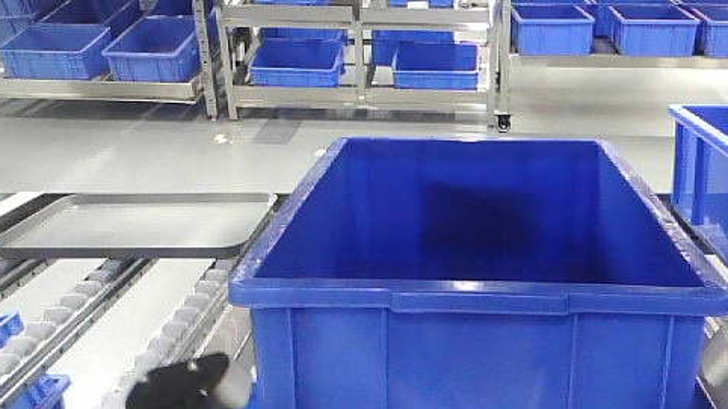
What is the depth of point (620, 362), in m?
0.543
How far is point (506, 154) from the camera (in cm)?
95.6
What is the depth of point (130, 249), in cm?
101.8
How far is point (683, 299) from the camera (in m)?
0.511
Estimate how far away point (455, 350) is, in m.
0.543
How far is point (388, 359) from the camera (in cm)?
54.3
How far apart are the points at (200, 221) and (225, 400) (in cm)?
84.9
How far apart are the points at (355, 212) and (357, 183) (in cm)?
4.0
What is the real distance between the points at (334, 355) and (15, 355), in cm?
43.7
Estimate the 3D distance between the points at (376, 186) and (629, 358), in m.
0.506
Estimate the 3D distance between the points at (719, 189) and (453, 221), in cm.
36.2
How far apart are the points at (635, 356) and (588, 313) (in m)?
0.052
